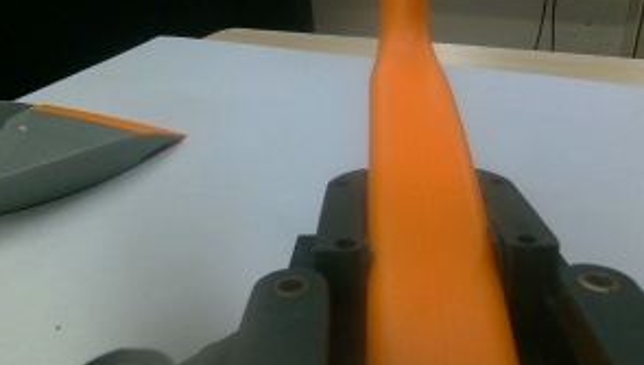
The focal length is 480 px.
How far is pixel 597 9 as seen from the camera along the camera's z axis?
119.5cm

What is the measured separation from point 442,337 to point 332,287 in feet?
0.06

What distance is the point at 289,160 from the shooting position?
0.30 metres

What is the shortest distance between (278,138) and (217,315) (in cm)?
14.7

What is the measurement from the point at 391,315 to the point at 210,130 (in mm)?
299

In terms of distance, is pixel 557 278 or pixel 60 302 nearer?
pixel 557 278

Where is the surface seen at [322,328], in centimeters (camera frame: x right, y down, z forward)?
(0.0, 1.9, 6.2)

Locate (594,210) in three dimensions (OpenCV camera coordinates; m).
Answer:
(0.128, 0.013, 0.210)

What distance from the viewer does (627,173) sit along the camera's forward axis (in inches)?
8.95

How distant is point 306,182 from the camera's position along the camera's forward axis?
273 millimetres

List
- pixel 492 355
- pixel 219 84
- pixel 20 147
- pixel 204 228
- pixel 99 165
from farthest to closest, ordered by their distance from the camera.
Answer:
pixel 219 84 → pixel 20 147 → pixel 99 165 → pixel 204 228 → pixel 492 355

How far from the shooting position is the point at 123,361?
6.3 cm

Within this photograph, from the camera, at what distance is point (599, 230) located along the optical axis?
0.655 feet

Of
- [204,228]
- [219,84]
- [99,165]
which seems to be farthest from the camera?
[219,84]

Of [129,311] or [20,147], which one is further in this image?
[20,147]

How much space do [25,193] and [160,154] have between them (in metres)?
0.08

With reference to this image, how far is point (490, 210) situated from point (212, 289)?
15.8 centimetres

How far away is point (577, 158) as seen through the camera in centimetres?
24.6

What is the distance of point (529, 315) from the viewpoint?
0.07 meters

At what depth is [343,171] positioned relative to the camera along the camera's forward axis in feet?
0.91

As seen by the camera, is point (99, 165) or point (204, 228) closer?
point (204, 228)

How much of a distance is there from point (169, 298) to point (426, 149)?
15.9 cm

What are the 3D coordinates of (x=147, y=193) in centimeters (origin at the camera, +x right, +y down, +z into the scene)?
(-10.2, 0.6, 29.4)
